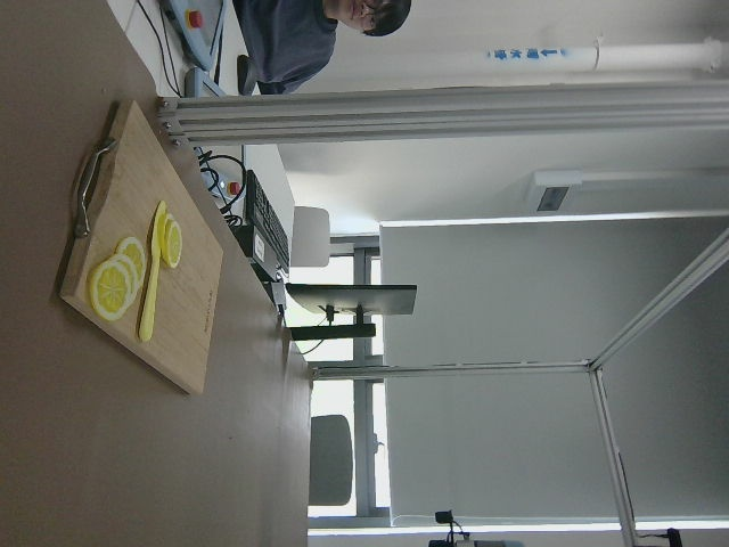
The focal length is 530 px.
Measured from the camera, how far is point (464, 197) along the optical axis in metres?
3.05

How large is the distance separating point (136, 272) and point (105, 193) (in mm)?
87

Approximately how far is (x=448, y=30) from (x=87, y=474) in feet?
8.62

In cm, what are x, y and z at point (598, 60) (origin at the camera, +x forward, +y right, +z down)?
(251.6, 111.0, -102.6)

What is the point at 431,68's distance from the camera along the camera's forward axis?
2.60 metres

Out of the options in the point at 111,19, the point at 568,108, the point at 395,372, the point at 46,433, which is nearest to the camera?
the point at 46,433

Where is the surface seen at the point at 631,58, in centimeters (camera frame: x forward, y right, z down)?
(250.8, 126.5, -103.5)

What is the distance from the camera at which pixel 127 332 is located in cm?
55.4

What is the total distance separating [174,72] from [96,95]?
480 mm

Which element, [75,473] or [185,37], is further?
[185,37]

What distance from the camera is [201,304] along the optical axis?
0.76 metres

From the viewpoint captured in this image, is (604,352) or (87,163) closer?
(87,163)

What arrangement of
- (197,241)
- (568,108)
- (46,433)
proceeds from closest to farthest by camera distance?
(46,433)
(568,108)
(197,241)

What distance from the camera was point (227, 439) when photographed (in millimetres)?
902

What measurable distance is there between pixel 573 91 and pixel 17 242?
59.4 cm

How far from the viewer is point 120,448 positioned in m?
0.56

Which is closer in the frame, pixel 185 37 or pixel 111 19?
pixel 111 19

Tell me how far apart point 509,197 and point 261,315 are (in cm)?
224.3

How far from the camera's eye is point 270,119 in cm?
66.1

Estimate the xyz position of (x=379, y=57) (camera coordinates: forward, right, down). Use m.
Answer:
(2.639, 0.073, -1.091)

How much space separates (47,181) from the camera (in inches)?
18.07

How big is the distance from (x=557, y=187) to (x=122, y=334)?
2.64m

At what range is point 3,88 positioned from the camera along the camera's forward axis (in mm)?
408
